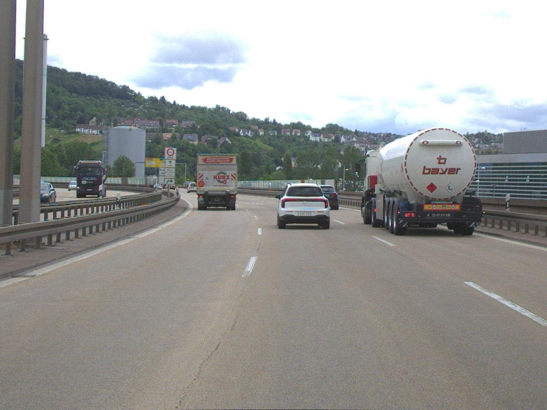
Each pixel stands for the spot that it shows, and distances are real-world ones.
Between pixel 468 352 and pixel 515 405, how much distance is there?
105 inches

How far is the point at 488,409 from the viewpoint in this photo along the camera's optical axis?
26.5 feet

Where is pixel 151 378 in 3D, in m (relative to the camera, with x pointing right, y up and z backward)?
(-0.97, -1.37, -9.30)

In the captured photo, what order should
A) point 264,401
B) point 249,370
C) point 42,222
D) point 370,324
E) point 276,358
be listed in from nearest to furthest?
point 264,401 < point 249,370 < point 276,358 < point 370,324 < point 42,222

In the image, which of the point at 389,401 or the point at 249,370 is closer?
the point at 389,401

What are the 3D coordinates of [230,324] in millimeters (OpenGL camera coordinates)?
(-476, -1300, -12866)

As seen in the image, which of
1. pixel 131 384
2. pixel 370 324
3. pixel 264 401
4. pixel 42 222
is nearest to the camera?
pixel 264 401

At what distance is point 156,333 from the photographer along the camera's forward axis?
1205 cm

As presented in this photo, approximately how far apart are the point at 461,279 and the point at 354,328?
7.07m

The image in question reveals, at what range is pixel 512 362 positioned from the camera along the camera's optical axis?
10.2m

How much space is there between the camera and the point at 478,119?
116 ft

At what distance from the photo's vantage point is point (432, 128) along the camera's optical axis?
3795 cm

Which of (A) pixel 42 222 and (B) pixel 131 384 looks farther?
(A) pixel 42 222

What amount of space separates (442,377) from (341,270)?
37.7 ft

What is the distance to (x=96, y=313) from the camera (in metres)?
14.0

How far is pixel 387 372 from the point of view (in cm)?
958

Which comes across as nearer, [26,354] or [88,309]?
[26,354]

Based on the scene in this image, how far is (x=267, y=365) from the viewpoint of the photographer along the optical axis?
995 centimetres

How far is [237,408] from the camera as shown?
8048 mm

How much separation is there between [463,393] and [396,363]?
1.52 m

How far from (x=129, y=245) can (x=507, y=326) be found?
17687 millimetres

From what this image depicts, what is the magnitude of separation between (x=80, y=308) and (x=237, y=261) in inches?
364

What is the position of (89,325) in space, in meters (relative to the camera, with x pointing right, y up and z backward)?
(-2.01, -1.31, -12.81)
